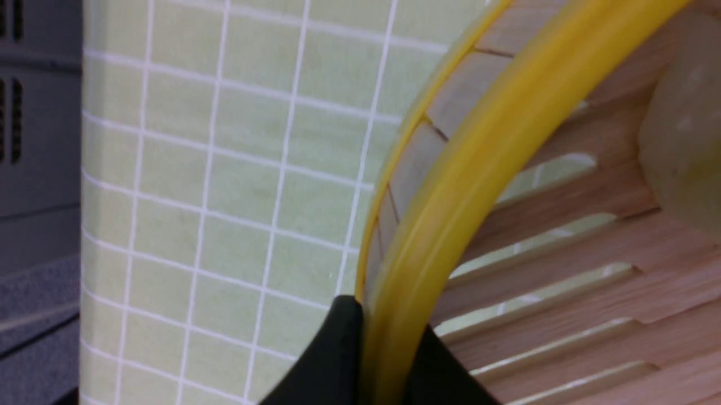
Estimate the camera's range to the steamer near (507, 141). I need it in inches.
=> 2.5
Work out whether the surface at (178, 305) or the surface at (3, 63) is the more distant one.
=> surface at (3, 63)
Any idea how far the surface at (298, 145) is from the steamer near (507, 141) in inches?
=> 9.1
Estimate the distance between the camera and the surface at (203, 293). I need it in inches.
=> 12.7
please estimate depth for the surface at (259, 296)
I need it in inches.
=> 12.3
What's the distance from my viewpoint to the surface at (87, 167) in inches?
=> 12.6
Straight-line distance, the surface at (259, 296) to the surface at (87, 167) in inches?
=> 5.3
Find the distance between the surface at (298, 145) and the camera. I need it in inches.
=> 11.3
